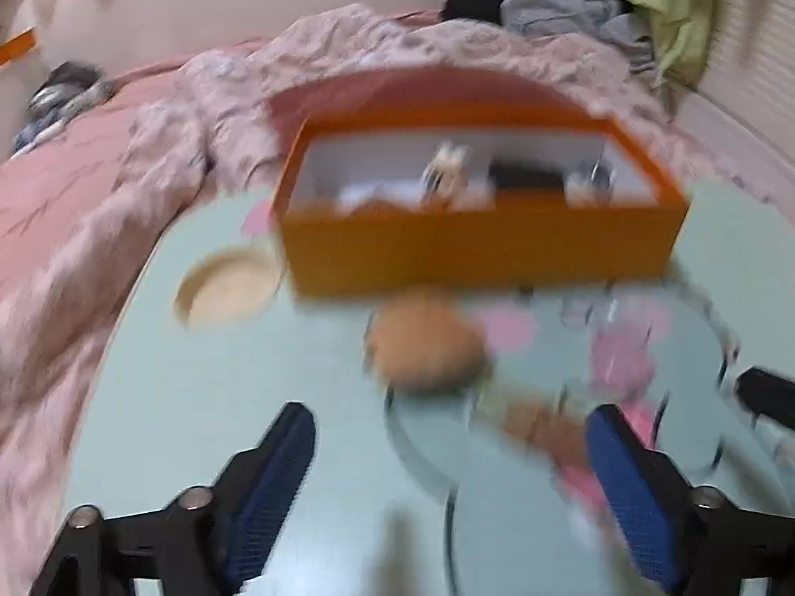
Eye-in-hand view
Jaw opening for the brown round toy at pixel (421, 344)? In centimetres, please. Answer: 5.4 cm
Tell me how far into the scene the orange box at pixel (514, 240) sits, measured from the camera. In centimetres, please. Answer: 22.4 cm
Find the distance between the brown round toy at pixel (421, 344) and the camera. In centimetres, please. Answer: 18.7 cm
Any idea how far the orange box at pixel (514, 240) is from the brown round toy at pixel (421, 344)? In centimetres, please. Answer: 7.8 cm
